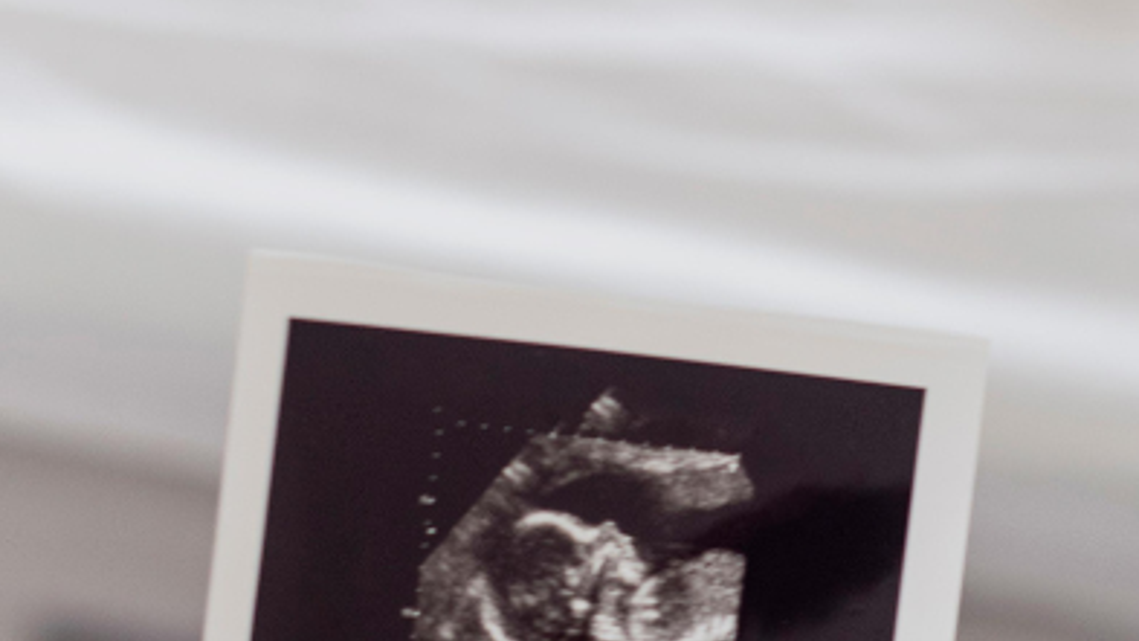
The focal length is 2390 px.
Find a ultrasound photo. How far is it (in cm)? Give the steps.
Pixel: (581, 587)
Edge pixels: (265, 538), (891, 627)
Size in the image = √((891 − 265)² + (627 − 538)²) = 632 px
Physical size ≈ 10.4 cm
Depth = focal length × physical size ÷ size in the image = 2390 × 10.4 ÷ 632 = 39.3 cm
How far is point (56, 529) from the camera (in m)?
0.550
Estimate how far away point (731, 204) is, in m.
0.529
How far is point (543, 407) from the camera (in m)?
0.387
